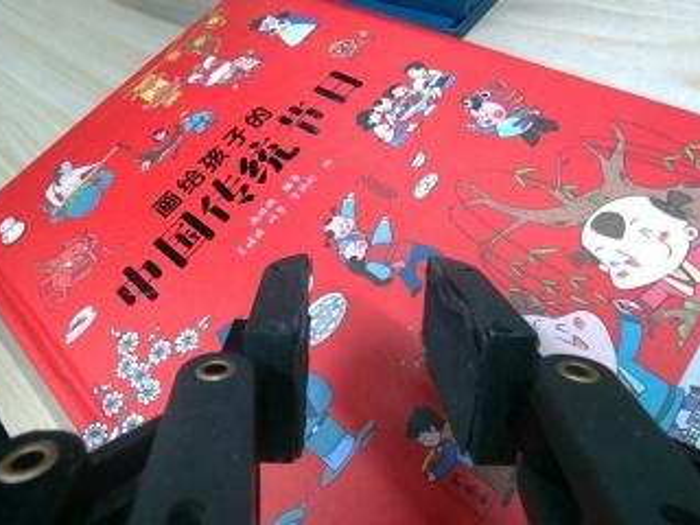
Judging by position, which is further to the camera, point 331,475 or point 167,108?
point 167,108

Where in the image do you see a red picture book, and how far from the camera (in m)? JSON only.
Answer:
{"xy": [224, 165], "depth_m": 0.162}

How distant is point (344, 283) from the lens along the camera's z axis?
130mm

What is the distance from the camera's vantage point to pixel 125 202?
0.537 ft

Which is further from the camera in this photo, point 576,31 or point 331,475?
point 576,31

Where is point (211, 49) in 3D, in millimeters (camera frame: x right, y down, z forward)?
(-59, -90, 197)

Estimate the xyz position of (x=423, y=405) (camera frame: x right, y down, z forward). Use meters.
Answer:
(0.017, 0.033, 0.111)

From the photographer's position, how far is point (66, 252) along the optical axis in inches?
6.22

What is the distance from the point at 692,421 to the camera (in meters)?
0.098

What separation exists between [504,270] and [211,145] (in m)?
0.109

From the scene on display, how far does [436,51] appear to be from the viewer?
0.167 metres

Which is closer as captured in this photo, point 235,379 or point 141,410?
point 235,379

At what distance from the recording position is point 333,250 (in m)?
0.136

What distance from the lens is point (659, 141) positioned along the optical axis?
13.2cm

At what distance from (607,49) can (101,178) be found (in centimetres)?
19.7

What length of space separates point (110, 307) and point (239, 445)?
10.8 centimetres

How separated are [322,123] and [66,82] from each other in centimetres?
19.6

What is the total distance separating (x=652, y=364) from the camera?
0.345 ft
